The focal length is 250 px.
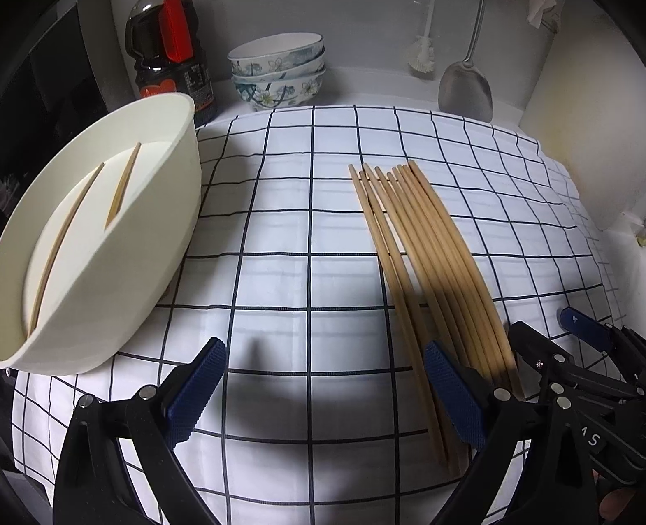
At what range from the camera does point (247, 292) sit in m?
0.153

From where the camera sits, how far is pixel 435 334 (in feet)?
0.456

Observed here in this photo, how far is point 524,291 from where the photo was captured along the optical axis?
155 millimetres

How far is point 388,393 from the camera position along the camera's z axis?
0.404ft

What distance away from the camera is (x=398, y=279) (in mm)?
160

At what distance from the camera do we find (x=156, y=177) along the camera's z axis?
9.9 cm

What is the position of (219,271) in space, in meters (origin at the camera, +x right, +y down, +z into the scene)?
(-0.069, 0.006, 0.161)

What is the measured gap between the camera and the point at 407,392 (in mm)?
123

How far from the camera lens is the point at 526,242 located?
180 mm

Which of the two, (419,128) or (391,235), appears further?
(419,128)

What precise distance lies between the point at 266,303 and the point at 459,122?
303 mm

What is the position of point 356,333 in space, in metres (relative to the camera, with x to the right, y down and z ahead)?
(0.019, 0.041, 0.142)

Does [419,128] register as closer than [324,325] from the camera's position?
No

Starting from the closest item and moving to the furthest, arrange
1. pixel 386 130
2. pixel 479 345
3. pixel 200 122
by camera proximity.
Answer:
pixel 479 345, pixel 386 130, pixel 200 122

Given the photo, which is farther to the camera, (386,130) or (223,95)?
(223,95)

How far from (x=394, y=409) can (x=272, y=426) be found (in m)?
0.067

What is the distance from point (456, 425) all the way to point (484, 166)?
275mm

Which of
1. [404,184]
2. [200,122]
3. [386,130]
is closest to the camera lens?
[404,184]

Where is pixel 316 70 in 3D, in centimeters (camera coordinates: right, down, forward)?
(-0.8, -22.3, 23.1)

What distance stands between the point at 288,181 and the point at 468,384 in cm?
19.3

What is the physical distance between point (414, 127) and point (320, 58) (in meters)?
0.135

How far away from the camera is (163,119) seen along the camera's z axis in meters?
0.193

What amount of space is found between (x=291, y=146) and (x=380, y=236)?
0.133 metres
